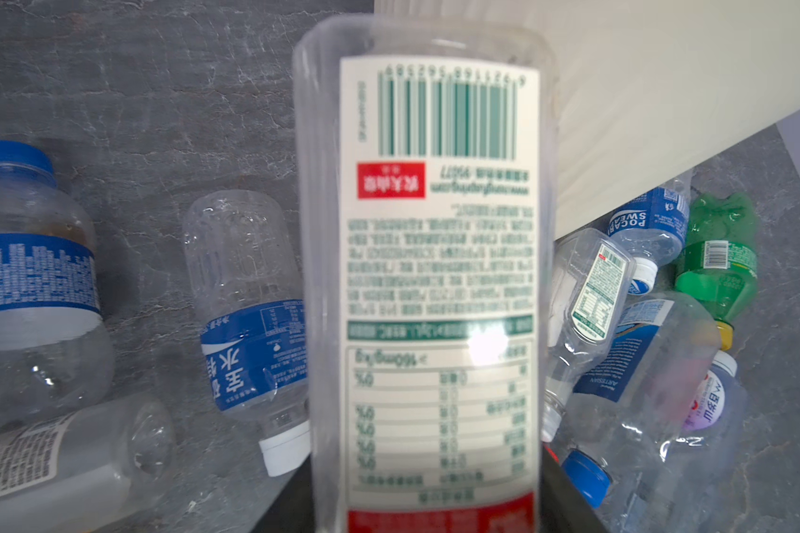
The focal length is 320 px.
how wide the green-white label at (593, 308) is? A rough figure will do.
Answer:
30 mm
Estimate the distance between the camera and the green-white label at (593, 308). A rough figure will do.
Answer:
246 mm
